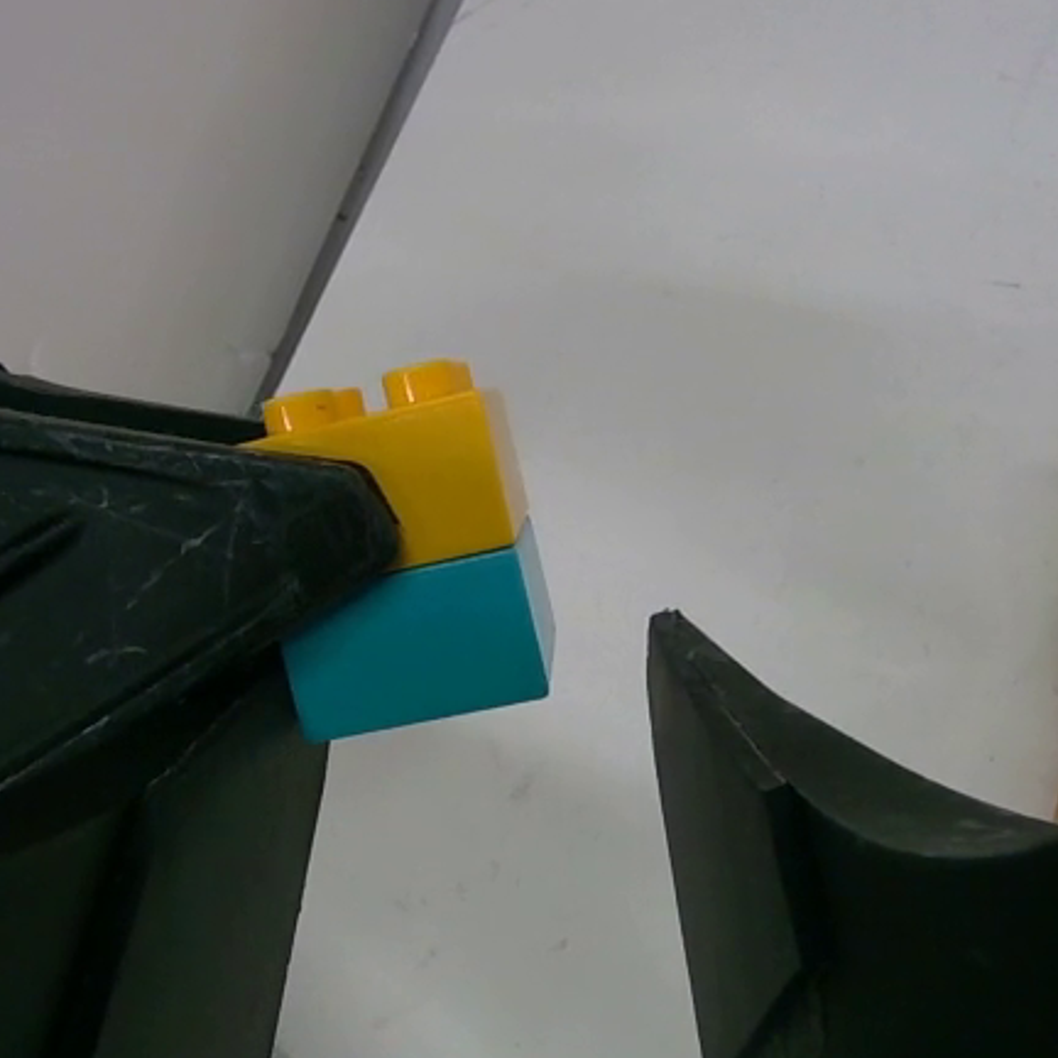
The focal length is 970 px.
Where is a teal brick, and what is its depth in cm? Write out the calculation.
Position in the image: (451, 637)
Edge pixels: (402, 571), (439, 716)
Apparent size = √((439 − 402)² + (716 − 571)²) = 150 px
Actual size ≈ 1.8 cm
Distance from the camera = focal length × actual size ÷ apparent size = 970 × 1.8 ÷ 150 = 11.6 cm
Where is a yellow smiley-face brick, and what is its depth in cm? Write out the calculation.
Position in the image: (439, 456)
Edge pixels: (374, 413), (410, 568)
Apparent size = √((410 − 374)² + (568 − 413)²) = 159 px
Actual size ≈ 1.9 cm
Distance from the camera = focal length × actual size ÷ apparent size = 970 × 1.9 ÷ 159 = 11.6 cm
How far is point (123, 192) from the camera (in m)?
0.587
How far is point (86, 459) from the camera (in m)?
0.109
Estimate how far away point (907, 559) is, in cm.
35.9
